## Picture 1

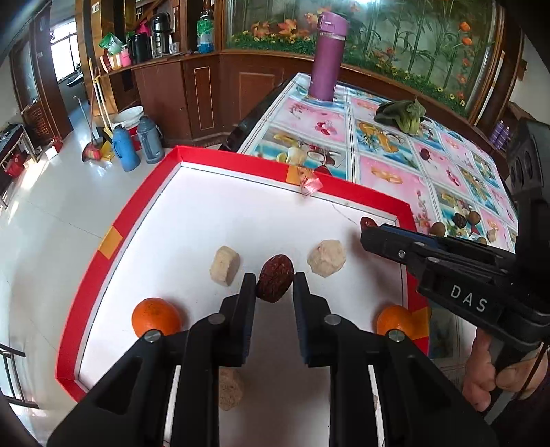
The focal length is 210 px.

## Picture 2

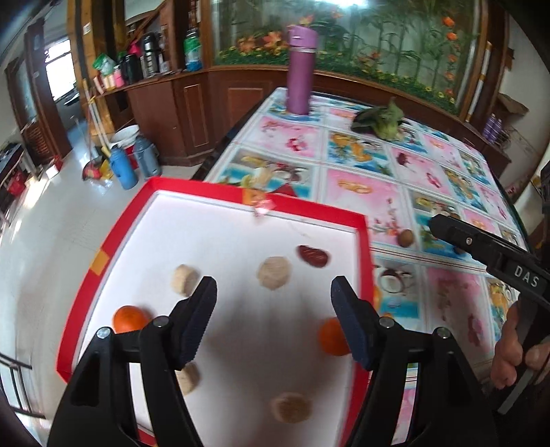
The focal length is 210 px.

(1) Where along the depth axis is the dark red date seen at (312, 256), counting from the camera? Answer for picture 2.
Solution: Approximately 205 millimetres
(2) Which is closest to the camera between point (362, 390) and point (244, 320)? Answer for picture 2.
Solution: Point (362, 390)
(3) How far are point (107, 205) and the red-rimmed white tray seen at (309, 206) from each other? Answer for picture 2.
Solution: Approximately 1663 millimetres
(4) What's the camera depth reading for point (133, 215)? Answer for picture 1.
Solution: Approximately 160 millimetres
